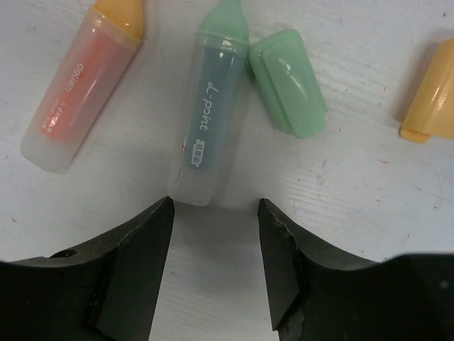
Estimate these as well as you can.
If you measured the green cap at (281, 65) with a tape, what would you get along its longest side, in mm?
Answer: It comes to about 45 millimetres.
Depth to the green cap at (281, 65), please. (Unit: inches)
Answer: 5 inches.
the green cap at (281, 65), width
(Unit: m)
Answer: Approximately 0.02 metres.
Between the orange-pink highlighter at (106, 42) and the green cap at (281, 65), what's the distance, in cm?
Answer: Roughly 7 centimetres in a straight line.
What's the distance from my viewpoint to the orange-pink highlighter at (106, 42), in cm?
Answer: Depth: 12 centimetres.
